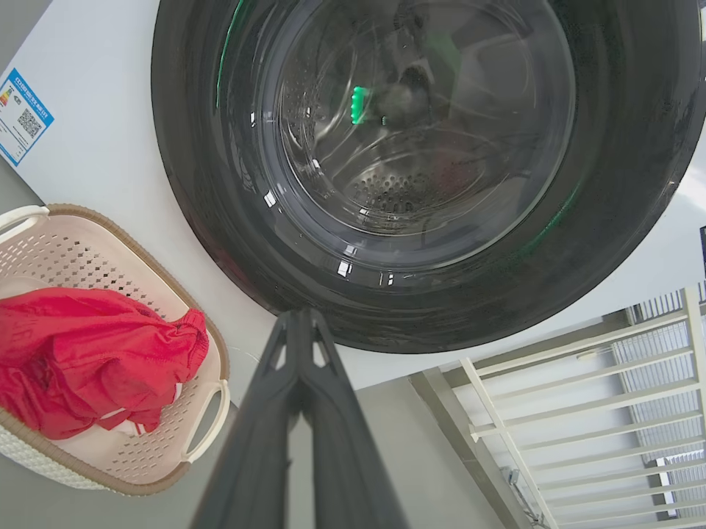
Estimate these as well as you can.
Prompt: In terms of distance from the camera, by what margin does the spot at pixel (x=512, y=235) exceed the spot at pixel (x=542, y=20) (centimetres)? Tell me briefly.
Response: 8.1 centimeters farther.

Prompt: Which is farther away in this picture, the spot at pixel (x=192, y=359) or the spot at pixel (x=243, y=35)? Answer in a sentence.
Response: It's the spot at pixel (x=192, y=359).

Prompt: Camera-to-spot at pixel (x=15, y=446) range (centimetres)? Answer in a sentence.
Response: The depth is 25.0 centimeters.

Prompt: What distance is the spot at pixel (x=284, y=108) from the camera at (centimetres)? Answer in a sentence.
Response: The depth is 34.9 centimeters.

